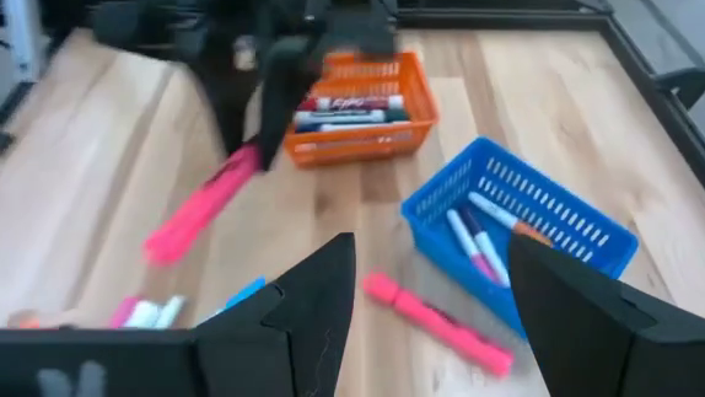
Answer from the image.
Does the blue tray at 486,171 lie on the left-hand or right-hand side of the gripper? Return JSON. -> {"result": "right"}
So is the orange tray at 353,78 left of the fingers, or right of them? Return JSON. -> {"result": "left"}
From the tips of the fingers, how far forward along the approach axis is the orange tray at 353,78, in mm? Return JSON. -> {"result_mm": 344}
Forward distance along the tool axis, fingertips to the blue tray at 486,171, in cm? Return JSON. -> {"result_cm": 24.9}
